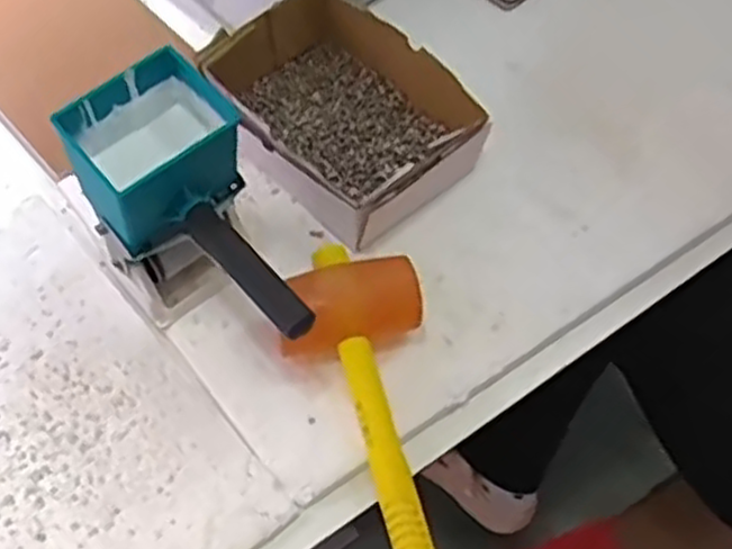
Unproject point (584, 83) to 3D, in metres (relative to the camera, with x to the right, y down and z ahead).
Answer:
(0.214, -0.188, 0.918)

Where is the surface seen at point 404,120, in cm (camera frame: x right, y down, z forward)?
(3.2, -14.6, 84.2)

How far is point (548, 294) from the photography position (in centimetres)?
76.1

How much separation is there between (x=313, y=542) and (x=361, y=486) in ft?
0.197

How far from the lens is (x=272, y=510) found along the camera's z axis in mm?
623

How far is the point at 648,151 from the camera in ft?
2.845

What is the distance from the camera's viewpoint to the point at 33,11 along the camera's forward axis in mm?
936

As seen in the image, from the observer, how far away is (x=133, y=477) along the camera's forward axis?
62.4cm

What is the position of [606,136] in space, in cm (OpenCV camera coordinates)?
(22.7, -12.8, 87.3)

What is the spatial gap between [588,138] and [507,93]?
0.090 m

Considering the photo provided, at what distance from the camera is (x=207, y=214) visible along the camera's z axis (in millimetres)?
612

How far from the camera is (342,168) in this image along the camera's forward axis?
80.2cm

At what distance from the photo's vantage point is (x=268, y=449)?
64.9 centimetres

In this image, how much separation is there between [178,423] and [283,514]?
0.117 metres

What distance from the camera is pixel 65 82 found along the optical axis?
34.63 inches

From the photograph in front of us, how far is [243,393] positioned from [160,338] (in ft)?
0.302

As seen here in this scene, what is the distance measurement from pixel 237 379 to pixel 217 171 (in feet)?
0.574
